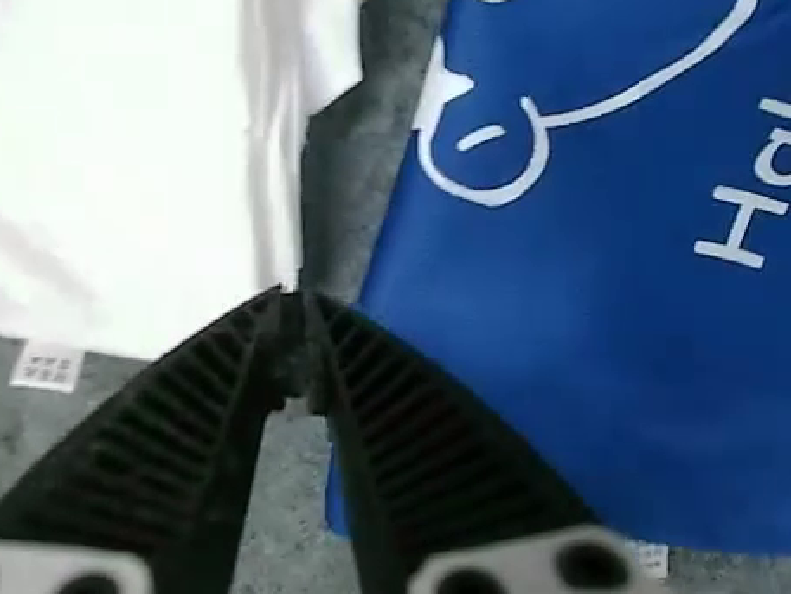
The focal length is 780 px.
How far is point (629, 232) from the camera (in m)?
0.180
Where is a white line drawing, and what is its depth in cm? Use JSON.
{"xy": [537, 161], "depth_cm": 17.4}
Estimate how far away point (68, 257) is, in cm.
19.2
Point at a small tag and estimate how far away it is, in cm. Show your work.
Position in the image: (47, 366)
Opposite edges: (13, 362), (78, 372)
Apparent span = sqrt((78 - 13)**2 + (372 - 362)**2) = 66 px
Actual span ~ 1.7 cm
Distance = focal length * actual span / apparent span = 780 * 1.7 / 66 = 20.1 cm
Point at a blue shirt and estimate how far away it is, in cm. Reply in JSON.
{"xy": [622, 378], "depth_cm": 19.2}
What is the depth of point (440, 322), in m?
0.186
